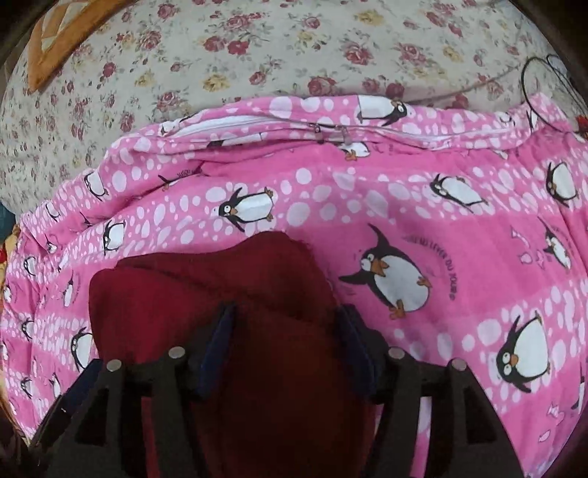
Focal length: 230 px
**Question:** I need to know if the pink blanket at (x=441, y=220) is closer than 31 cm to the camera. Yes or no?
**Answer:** yes

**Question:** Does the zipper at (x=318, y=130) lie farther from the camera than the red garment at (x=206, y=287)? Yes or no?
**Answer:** yes

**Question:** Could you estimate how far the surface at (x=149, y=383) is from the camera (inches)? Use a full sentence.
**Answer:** The camera is separated from the surface at (x=149, y=383) by 2.4 in.

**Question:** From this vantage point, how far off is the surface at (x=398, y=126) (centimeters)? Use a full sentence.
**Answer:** The surface at (x=398, y=126) sits 16.1 cm from the camera.

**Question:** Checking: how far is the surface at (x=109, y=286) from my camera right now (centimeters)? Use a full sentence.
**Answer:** In camera coordinates, the surface at (x=109, y=286) has a depth of 12.7 cm.

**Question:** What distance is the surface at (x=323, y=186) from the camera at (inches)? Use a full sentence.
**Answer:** From the lens, the surface at (x=323, y=186) is about 6.7 in away.

